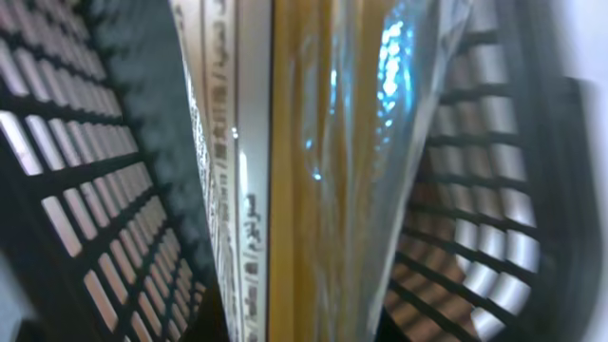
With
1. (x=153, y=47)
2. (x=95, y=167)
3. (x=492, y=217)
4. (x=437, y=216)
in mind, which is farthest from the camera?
(x=153, y=47)

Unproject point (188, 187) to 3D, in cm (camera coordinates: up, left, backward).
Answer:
(-2.0, 12.4, -33.9)

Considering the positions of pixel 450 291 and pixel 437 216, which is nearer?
pixel 450 291

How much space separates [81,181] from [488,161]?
0.267m

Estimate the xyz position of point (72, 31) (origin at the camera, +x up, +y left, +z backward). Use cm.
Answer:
(11.6, 19.2, -25.6)

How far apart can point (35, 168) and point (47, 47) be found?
0.386 feet

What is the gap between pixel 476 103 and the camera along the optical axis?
22.1cm

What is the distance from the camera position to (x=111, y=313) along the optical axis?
136 millimetres

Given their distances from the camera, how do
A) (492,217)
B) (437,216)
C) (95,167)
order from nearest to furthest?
(95,167)
(492,217)
(437,216)

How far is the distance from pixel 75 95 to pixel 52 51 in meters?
0.030

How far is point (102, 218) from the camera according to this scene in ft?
0.556

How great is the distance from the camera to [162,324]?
186 mm

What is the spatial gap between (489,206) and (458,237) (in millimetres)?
43

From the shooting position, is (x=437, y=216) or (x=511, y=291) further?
(x=437, y=216)

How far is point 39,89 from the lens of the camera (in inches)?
6.37

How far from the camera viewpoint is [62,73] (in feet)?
0.657

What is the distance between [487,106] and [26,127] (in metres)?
0.265

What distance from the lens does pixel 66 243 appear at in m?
0.125

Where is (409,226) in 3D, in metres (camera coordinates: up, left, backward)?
(-0.058, -0.111, -0.314)

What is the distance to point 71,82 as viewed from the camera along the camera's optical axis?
0.690ft

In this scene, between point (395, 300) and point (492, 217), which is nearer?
point (492, 217)

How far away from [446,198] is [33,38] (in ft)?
1.069

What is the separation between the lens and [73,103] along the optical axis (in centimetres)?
19.9
